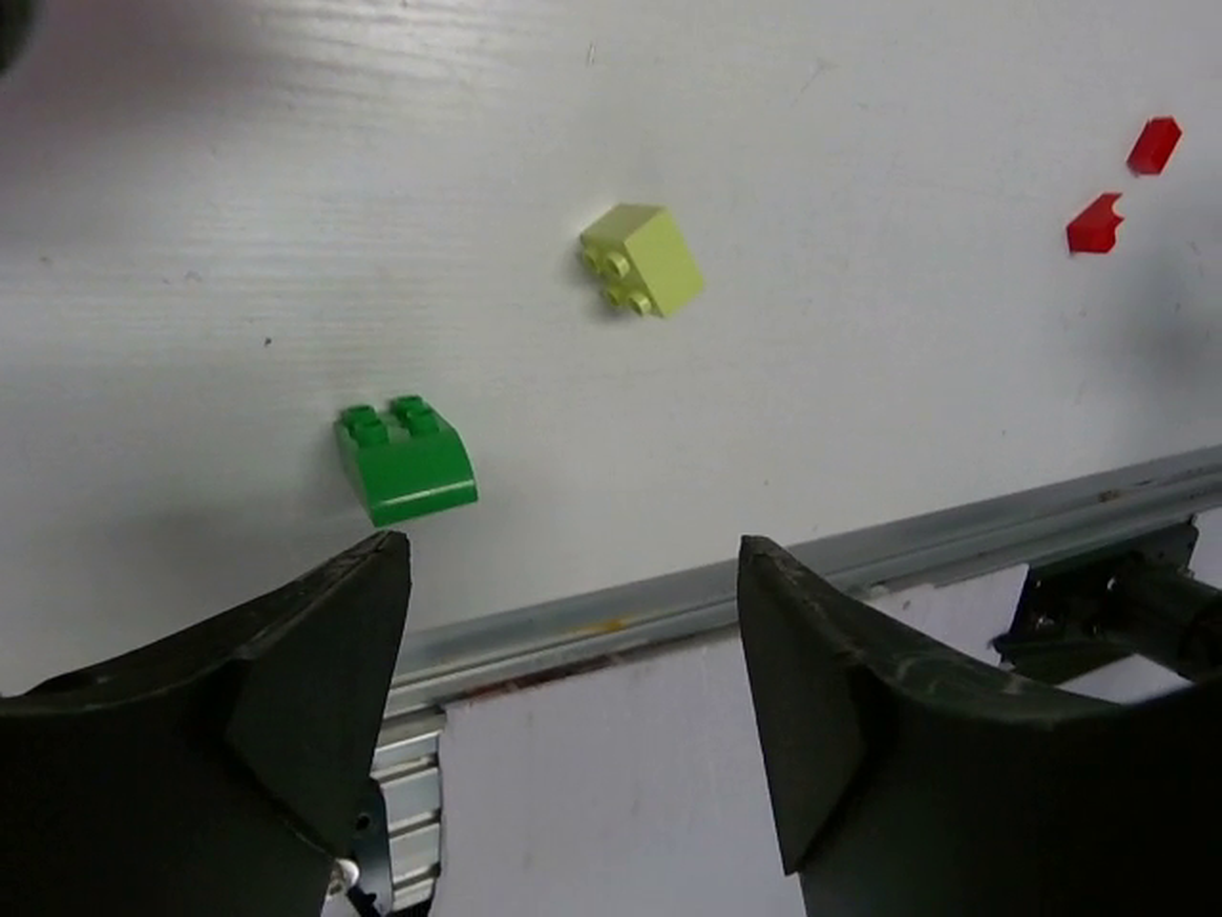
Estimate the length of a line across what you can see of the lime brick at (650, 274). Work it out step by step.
True size ≈ 4.3 cm
Endpoints: (609, 210), (675, 312)
Apparent size = √((675 - 609)² + (312 - 210)²) = 121 px
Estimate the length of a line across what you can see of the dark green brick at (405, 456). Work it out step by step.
True size ≈ 3.4 cm
Endpoints: (349, 472), (461, 441)
Apparent size = √((461 - 349)² + (472 - 441)²) = 116 px
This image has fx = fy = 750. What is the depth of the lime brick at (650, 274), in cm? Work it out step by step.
Distance = focal length · true size / apparent size = 750 · 4.3 / 121 = 26.7 cm
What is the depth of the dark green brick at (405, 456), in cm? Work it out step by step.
Distance = focal length · true size / apparent size = 750 · 3.4 / 116 = 22.0 cm
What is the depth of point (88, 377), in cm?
20.9
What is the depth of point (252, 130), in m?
0.208
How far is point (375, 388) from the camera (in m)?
0.248
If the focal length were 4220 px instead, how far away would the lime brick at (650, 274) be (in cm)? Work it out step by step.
Distance = focal length · true size / apparent size = 4220 · 4.3 / 121 = 150.0 cm
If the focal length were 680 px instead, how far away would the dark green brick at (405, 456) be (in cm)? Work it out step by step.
Distance = focal length · true size / apparent size = 680 · 3.4 / 116 = 19.9 cm
